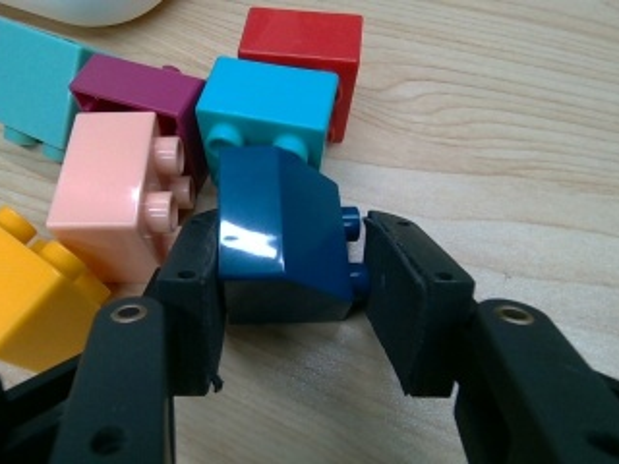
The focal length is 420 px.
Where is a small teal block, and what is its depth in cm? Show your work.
Location: (267, 101)
Opposite edges: (199, 116), (325, 135)
Apparent span = √((325 - 199)² + (135 - 116)²) = 127 px
Physical span ≈ 3.0 cm
Distance from the camera = focal length · physical span / apparent span = 420 · 3.0 / 127 = 9.9 cm
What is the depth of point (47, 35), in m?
0.114
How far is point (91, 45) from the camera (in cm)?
15.9
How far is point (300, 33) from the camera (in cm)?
11.1
